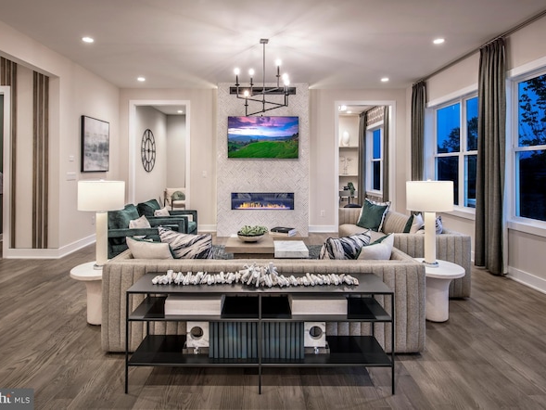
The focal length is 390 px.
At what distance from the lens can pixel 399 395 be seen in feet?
6.88

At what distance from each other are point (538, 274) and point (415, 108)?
373 cm

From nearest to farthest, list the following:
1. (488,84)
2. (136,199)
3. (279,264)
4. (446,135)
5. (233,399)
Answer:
1. (233,399)
2. (279,264)
3. (488,84)
4. (446,135)
5. (136,199)

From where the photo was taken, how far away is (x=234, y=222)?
7.20 m

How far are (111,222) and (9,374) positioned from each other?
2335 mm

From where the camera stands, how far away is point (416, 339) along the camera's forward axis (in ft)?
8.30

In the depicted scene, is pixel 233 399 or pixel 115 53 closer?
pixel 233 399

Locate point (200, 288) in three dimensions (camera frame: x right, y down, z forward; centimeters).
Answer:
(-39, 45, 209)

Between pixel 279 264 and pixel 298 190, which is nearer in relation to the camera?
pixel 279 264

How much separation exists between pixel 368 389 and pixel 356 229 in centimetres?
343

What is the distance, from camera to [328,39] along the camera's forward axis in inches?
185

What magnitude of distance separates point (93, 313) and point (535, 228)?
14.2 feet

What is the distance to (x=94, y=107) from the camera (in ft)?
20.8

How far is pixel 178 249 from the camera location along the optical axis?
2677 mm

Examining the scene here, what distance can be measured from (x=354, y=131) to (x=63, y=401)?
9501mm

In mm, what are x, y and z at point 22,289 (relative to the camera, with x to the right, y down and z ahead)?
(-2535, 859, 3904)

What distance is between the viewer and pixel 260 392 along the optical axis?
2.09 metres

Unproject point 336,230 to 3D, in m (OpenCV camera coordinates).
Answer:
(1.23, 0.49, 7.54)

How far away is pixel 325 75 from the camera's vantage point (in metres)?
6.44

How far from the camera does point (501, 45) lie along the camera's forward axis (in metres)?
4.52

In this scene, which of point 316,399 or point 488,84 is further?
point 488,84

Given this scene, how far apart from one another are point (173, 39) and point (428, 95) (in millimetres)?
4262

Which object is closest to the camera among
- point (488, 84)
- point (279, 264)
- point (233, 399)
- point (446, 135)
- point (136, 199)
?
point (233, 399)
